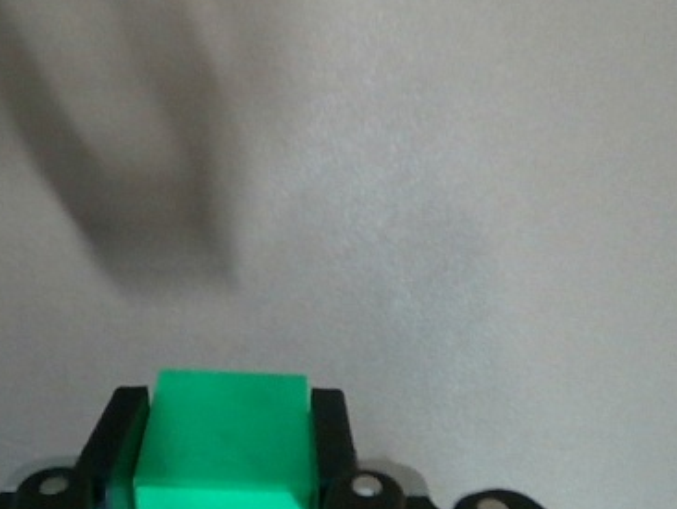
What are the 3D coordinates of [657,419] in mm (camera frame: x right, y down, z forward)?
(111, 57, 268)

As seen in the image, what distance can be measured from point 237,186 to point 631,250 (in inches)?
4.84

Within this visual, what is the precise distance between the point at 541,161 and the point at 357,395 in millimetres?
97

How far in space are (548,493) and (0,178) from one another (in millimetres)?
222

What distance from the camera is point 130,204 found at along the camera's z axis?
0.647 feet

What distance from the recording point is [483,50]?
0.614 feet

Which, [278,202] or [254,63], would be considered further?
[278,202]

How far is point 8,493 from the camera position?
4.90 inches

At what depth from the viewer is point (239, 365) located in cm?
23.1

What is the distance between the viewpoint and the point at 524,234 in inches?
8.66

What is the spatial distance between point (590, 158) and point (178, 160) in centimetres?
11.7

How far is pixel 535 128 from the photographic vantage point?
20.1cm

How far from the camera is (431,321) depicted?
23.3cm

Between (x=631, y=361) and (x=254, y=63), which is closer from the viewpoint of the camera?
(x=254, y=63)

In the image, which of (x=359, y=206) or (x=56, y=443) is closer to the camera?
(x=359, y=206)

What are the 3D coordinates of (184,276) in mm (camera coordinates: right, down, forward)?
(-46, 6, 211)

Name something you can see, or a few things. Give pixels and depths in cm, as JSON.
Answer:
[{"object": "green cube", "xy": [224, 485], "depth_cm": 13.5}]

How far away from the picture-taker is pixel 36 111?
179 millimetres
